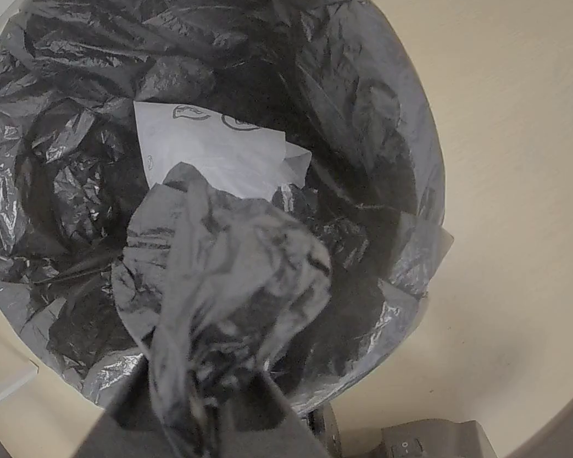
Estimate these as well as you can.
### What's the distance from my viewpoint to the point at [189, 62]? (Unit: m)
approximately 0.138m

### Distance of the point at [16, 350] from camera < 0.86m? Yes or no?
yes

